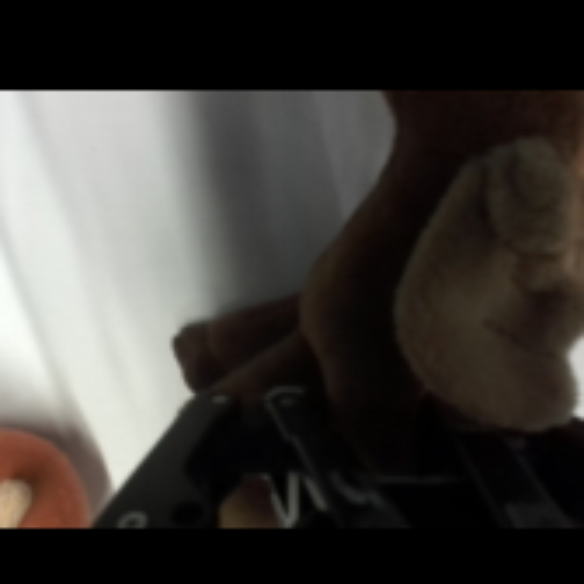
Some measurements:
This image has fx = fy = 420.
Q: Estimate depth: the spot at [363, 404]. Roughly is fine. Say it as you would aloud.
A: One hundred thirteen millimetres.
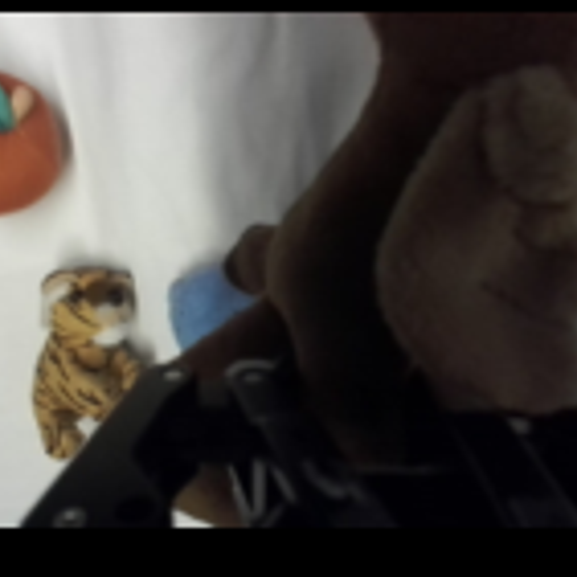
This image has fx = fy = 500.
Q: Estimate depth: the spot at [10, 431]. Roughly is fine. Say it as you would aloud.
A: Four hundred thirty-one millimetres.
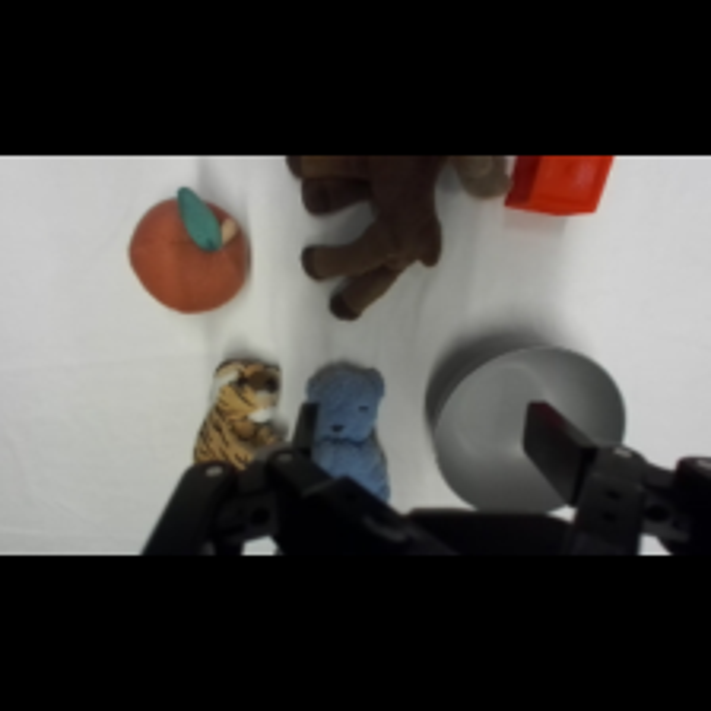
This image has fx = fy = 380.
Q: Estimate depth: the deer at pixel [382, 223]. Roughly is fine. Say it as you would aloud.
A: Three hundred three millimetres.
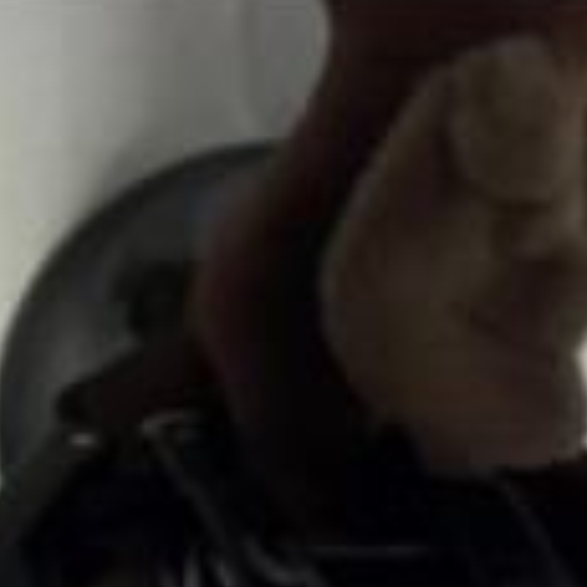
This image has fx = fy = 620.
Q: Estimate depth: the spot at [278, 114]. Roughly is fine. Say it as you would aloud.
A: Two hundred thirty-three millimetres.
